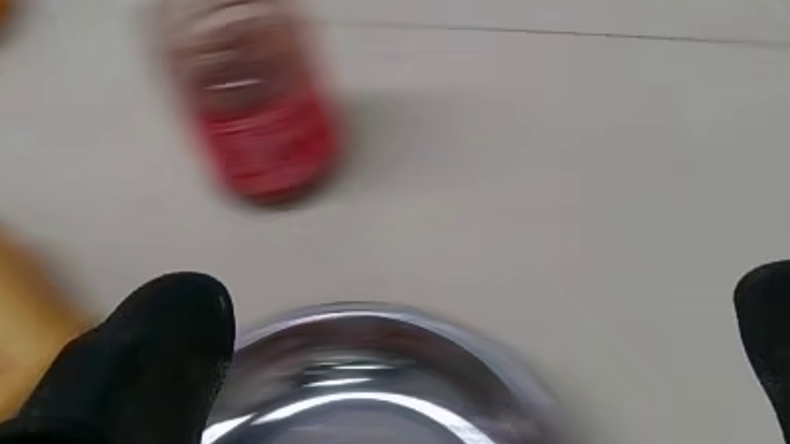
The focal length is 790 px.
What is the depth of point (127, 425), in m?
0.07
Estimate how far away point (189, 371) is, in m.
0.09
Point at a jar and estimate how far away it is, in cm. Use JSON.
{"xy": [246, 78], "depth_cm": 26.3}
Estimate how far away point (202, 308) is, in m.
0.10
